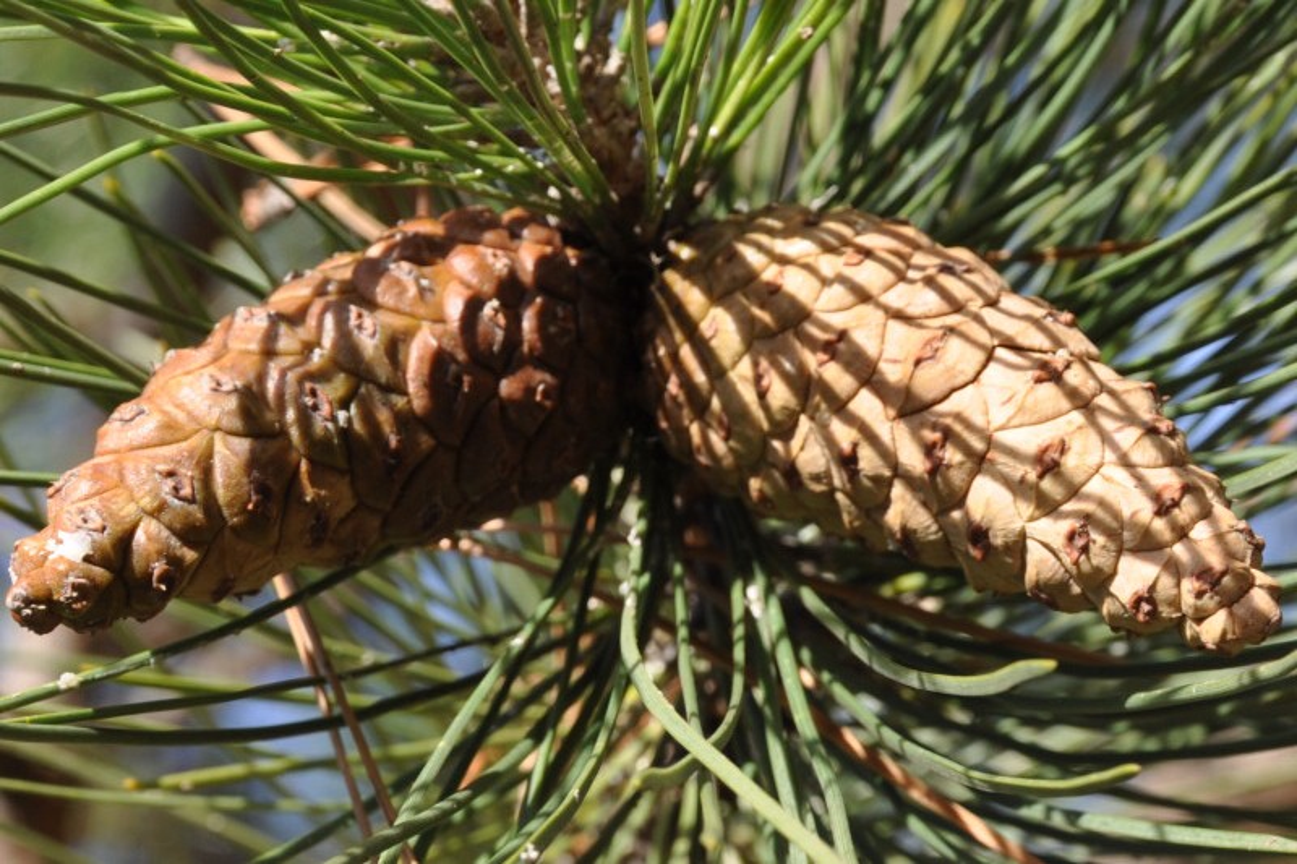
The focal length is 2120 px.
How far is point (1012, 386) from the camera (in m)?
0.246
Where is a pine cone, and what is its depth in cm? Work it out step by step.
Position in the image: (939, 425)
Edge pixels: (662, 279), (1275, 595)
Size in pixels = √((1275 − 662)² + (595 − 279)²) = 690 px
Physical size ≈ 8.2 cm
Depth = focal length × physical size / size in pixels = 2120 × 8.2 / 690 = 25.2 cm
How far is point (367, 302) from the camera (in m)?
0.262
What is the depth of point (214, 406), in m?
0.247
